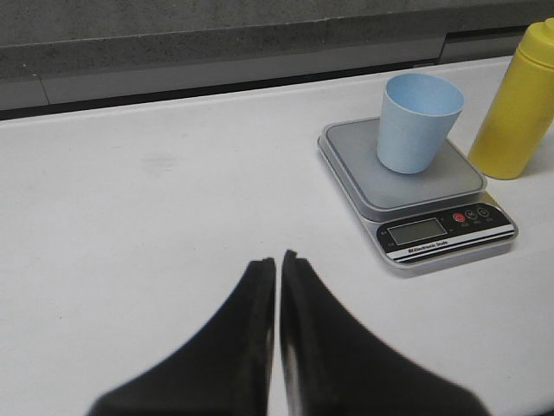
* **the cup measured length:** 10.0 centimeters.
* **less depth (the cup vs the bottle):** The cup.
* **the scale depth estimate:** 43.6 centimeters.
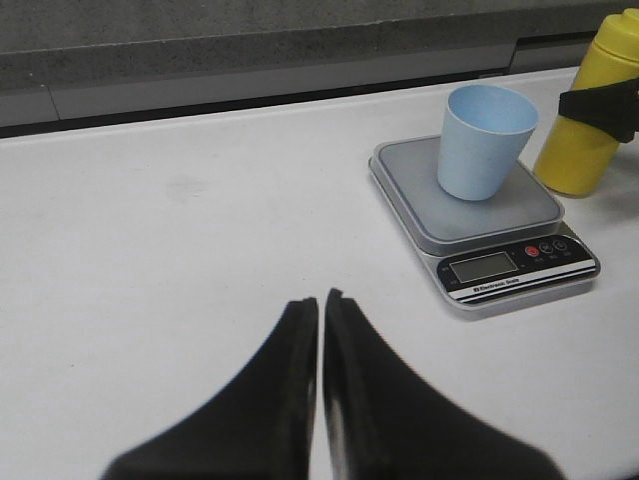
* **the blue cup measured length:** 10.0 centimeters.
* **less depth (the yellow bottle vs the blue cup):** The blue cup.
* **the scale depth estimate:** 42.6 centimeters.
